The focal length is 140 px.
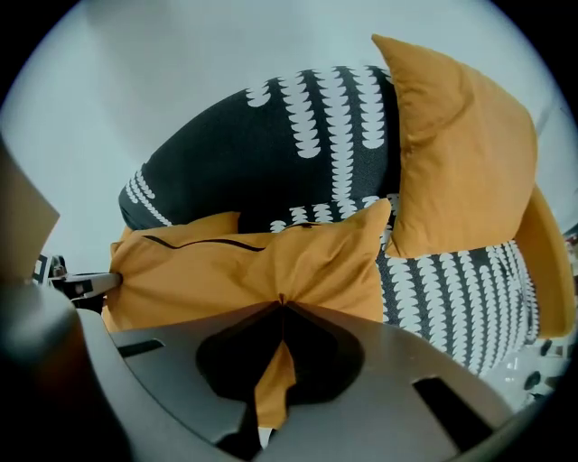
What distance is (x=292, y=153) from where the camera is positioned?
23.4 centimetres

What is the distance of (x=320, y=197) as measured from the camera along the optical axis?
309 millimetres

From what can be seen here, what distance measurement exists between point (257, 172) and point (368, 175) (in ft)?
0.758

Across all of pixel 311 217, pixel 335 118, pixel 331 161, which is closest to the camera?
pixel 335 118

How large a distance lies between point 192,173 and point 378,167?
0.411 metres

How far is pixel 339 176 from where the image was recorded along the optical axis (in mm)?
259

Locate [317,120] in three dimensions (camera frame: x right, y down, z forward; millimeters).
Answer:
(47, -191, 185)

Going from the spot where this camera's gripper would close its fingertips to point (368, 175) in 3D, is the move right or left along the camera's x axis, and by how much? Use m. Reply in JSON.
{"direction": "right", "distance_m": 0.174}

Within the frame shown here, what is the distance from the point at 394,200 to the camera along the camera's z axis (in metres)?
0.252

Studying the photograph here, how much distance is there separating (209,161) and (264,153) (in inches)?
4.79

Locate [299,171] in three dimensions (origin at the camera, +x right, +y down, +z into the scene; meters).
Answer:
(0.021, -0.129, 0.262)

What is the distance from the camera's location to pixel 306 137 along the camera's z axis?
0.685 feet

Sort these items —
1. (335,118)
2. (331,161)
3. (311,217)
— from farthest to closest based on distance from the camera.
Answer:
(311,217) → (331,161) → (335,118)

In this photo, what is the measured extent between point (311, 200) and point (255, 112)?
21.7 cm

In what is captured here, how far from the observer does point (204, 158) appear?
240 millimetres

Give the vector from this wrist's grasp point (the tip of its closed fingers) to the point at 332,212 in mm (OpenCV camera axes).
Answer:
(109, -105, 198)

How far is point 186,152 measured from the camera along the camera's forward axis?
0.227m

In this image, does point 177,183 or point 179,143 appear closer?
point 179,143

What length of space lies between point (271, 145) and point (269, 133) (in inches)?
0.92

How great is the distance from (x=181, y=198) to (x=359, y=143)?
1.494ft

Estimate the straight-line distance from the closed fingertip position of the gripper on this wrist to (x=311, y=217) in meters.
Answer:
0.243

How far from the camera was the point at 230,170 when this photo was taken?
0.861 ft

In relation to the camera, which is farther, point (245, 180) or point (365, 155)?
point (245, 180)

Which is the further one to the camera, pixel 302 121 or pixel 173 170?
pixel 173 170

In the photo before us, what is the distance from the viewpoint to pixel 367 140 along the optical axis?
19.4cm

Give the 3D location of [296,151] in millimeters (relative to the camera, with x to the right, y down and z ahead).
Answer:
(14, -156, 229)
